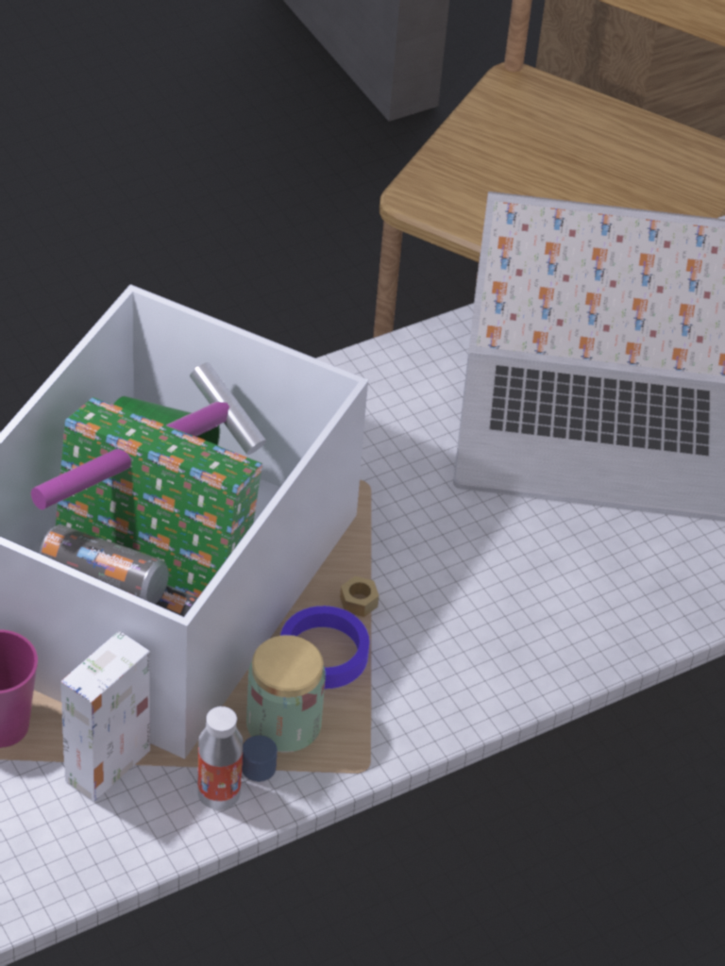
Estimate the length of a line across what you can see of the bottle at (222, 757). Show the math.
Physical size ≈ 4.4 cm
Opposite edges: (198, 757), (241, 758)
Size in the image = sqrt((241 - 198)^2 + (758 - 757)^2) = 43 px
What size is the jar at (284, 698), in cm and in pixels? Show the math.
Physical size ≈ 12.5 cm
Opposite edges: (281, 751), (289, 636)
Size in the image = sqrt((289 - 281)^2 + (751 - 636)^2) = 115 px
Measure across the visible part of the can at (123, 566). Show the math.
Physical size ≈ 13.9 cm
Opposite edges: (47, 534), (166, 585)
Size in the image = sqrt((166 - 47)^2 + (585 - 534)^2) = 129 px
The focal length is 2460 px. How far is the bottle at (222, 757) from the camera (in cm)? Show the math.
Depth = focal length * physical size / size in the image = 2460 * 4.4 / 43 = 251.7 cm
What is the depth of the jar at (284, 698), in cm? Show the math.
Depth = focal length * physical size / size in the image = 2460 * 12.5 / 115 = 267.4 cm
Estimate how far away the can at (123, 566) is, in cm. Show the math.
Depth = focal length * physical size / size in the image = 2460 * 13.9 / 129 = 265.1 cm
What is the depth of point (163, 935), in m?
3.193
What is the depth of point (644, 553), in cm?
283.9
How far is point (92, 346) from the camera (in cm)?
271.8
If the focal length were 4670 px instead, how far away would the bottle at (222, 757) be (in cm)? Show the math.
Depth = focal length * physical size / size in the image = 4670 * 4.4 / 43 = 477.9 cm
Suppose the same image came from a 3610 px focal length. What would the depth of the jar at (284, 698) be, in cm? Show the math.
Depth = focal length * physical size / size in the image = 3610 * 12.5 / 115 = 392.4 cm
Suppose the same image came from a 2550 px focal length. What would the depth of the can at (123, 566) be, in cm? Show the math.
Depth = focal length * physical size / size in the image = 2550 * 13.9 / 129 = 274.8 cm
